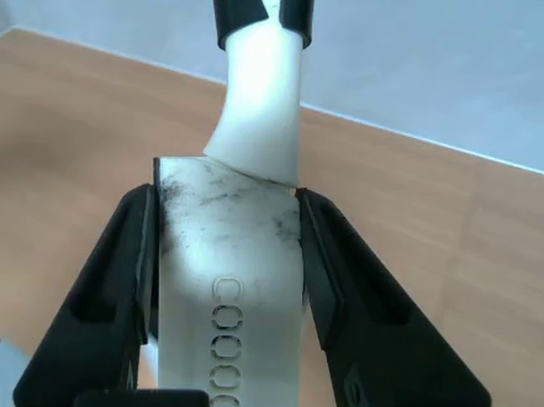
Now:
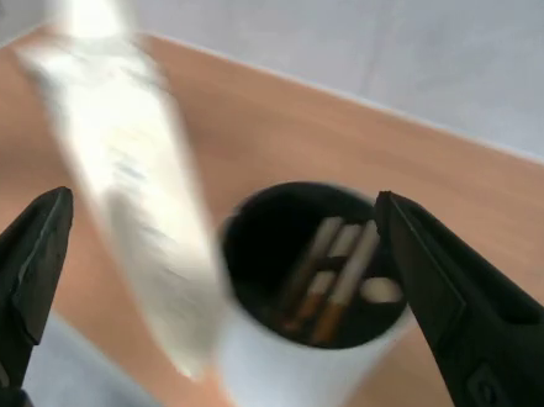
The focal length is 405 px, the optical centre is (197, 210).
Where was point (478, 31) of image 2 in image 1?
[397, 36]
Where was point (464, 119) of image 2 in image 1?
[397, 118]
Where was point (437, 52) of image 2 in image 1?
[364, 57]
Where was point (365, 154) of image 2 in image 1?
[307, 159]
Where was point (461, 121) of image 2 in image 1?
[395, 120]
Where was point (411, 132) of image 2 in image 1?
[350, 133]
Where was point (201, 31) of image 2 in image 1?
[148, 44]
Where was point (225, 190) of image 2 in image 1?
hidden
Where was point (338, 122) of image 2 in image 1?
hidden
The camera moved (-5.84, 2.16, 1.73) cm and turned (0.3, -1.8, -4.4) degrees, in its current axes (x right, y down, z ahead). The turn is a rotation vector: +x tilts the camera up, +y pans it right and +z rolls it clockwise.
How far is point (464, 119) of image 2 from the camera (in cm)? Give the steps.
Same point in image 1: (397, 118)
Lens distortion: small
Without the rotation = (397, 118) rotated by (-0.3, 1.8, 4.4) degrees = (419, 135)
Shift in x = 419 - 464 = -45 px
Pixels from centre = 419 - 197 = 222 px
Depth = (focal length · move right - pixels from centre · move ahead) / shift = (405 · (-5.84) - 222 · 1.73) / (-45) = (-2365.2 - 384.06) / (-45) = -2749.26 / (-45) = 61.1 cm
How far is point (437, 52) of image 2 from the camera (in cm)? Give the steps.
Same point in image 1: (364, 57)
Lens distortion: small
Without the rotation = (364, 57) rotated by (-0.3, 1.8, 4.4) degrees = (390, 71)
Shift in x = 390 - 437 = -47 px
Pixels from centre = 390 - 197 = 193 px
Depth = (focal length · move right - pixels from centre · move ahead) / shift = (405 · (-5.84) - 193 · 1.73) / (-47) = (-2365.2 - 333.89) / (-47) = -2699.09 / (-47) = 57.4 cm
